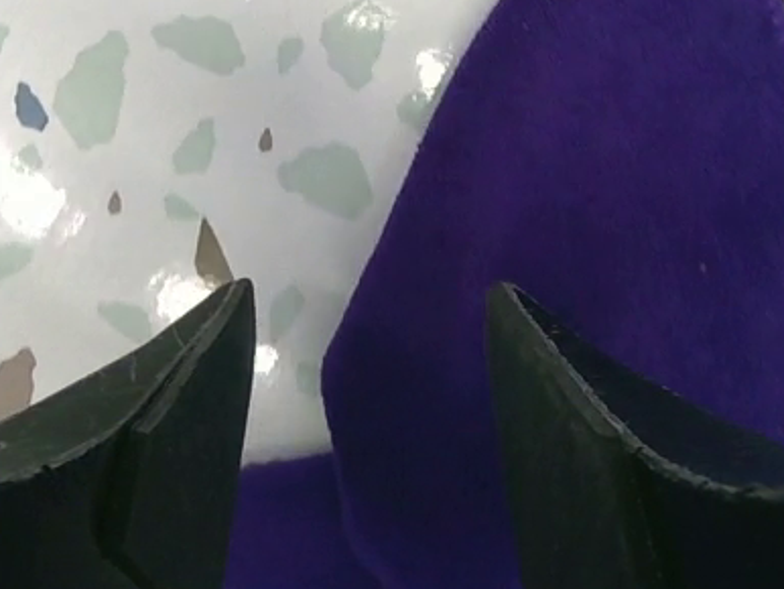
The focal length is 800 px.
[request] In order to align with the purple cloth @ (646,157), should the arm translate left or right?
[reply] right
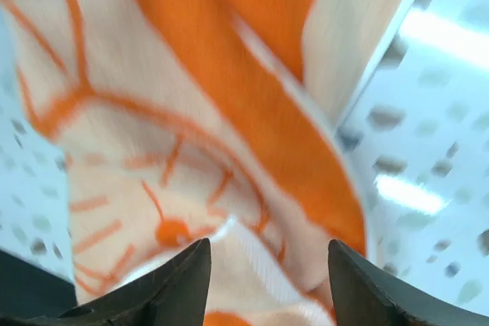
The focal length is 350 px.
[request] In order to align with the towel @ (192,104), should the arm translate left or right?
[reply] left
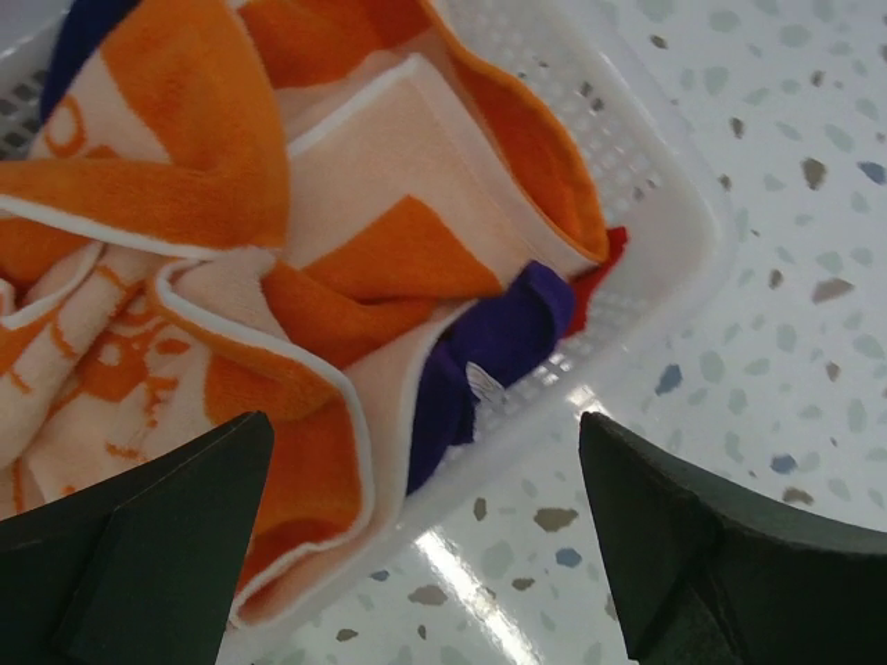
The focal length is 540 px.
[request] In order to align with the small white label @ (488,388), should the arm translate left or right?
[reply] right
